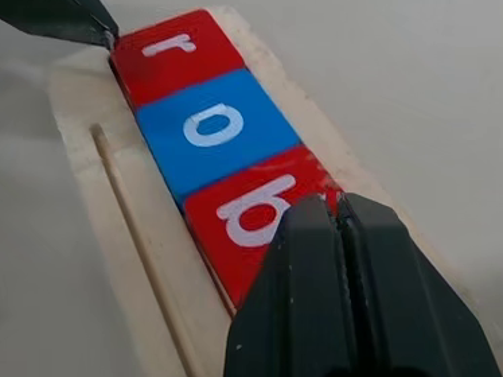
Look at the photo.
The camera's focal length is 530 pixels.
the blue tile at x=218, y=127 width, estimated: 3 cm.
